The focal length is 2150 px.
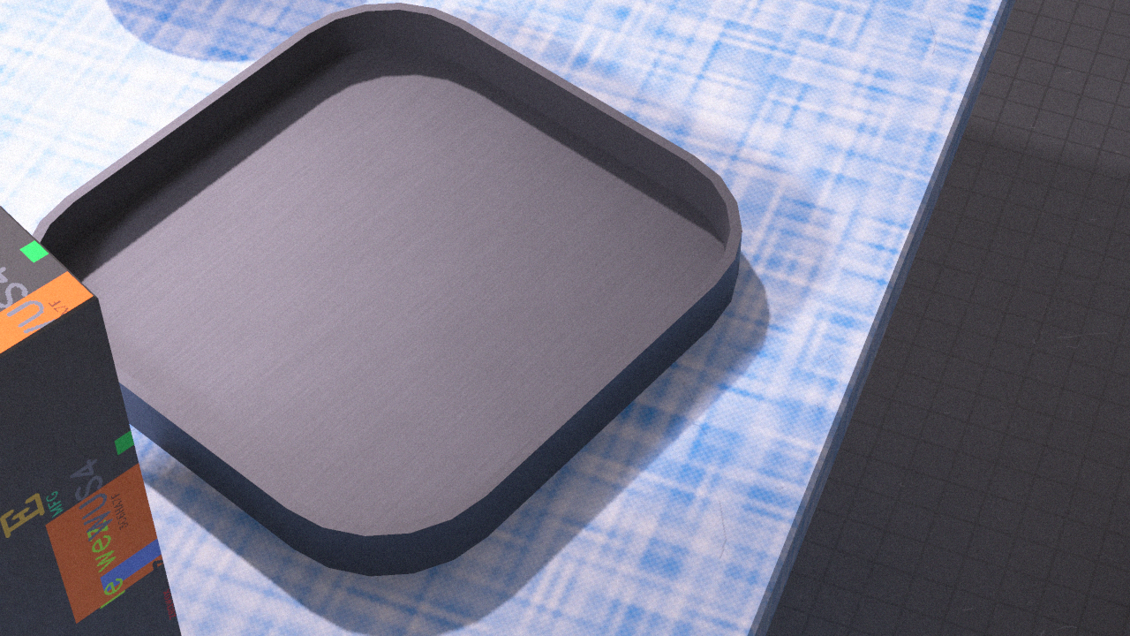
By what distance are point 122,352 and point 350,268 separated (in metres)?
0.092

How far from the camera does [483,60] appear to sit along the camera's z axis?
0.882 meters

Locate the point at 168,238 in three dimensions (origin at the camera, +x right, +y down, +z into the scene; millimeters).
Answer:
(-154, -31, 830)

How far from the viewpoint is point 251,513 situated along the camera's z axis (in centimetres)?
74.6

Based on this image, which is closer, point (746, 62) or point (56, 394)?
point (56, 394)

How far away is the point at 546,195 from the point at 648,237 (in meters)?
0.046

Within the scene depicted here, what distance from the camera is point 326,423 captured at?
77.1 centimetres

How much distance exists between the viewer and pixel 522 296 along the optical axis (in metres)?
0.811

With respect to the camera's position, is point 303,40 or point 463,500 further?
point 303,40

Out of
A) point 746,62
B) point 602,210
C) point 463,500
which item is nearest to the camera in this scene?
point 463,500

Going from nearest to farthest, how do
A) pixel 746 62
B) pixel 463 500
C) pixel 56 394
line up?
pixel 56 394 → pixel 463 500 → pixel 746 62

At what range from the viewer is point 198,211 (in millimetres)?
840

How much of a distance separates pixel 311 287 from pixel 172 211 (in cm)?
7.0

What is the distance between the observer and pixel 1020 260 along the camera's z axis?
5.398ft

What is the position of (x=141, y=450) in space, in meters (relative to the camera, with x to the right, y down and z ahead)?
(-0.151, 0.047, 0.767)

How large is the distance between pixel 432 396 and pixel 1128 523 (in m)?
0.838

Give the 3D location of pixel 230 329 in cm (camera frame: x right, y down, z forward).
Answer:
(-12.5, 0.4, 80.0)

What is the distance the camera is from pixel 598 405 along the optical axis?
75.9 cm

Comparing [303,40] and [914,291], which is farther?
[914,291]

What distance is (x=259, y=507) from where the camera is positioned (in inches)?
29.04

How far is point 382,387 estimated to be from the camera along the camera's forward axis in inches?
30.79

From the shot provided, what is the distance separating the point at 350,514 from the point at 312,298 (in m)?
0.102

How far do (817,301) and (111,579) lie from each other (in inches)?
12.17
